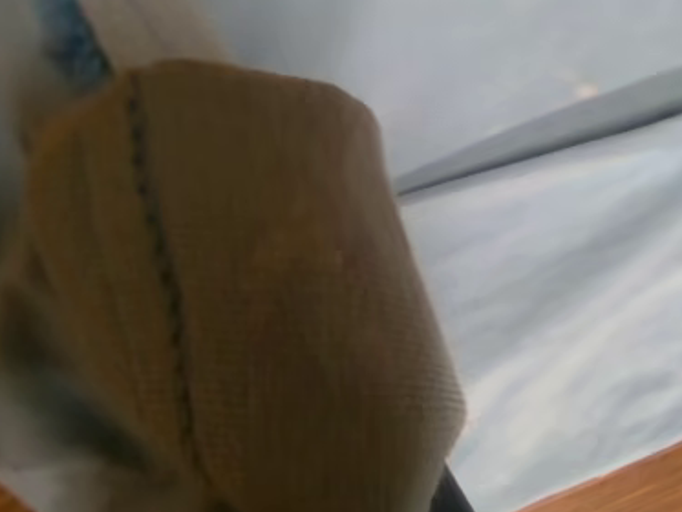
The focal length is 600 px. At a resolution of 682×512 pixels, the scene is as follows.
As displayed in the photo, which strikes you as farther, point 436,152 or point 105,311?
point 436,152

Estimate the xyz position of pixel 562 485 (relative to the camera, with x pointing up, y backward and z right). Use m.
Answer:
(-0.084, -0.218, 0.082)

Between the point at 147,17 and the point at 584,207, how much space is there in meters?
0.137

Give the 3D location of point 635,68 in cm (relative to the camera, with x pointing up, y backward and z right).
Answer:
(5.6, -17.2, 8.9)

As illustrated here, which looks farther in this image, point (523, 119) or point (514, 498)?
point (514, 498)

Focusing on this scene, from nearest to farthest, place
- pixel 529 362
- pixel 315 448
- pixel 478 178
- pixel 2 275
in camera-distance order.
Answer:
pixel 315 448 → pixel 2 275 → pixel 478 178 → pixel 529 362

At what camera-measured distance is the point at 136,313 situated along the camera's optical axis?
7.9 cm

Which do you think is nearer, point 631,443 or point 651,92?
point 651,92

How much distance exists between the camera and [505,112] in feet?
0.565

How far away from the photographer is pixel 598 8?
16.5cm

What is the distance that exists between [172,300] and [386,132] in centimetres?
10.8

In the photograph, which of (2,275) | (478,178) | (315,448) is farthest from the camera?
(478,178)

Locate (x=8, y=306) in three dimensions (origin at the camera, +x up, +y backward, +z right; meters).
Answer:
(-0.013, -0.157, -0.086)

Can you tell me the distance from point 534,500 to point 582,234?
102 millimetres

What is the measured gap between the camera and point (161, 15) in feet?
0.470

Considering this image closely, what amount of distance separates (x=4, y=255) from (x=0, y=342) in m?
0.025

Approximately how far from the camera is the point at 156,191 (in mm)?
81

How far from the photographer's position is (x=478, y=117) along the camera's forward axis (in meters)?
0.172

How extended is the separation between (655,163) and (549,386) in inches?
3.23

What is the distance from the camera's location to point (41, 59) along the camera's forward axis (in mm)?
143

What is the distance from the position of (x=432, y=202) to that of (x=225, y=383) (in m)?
0.117

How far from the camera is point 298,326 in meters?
0.075

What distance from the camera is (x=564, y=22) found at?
0.165 metres
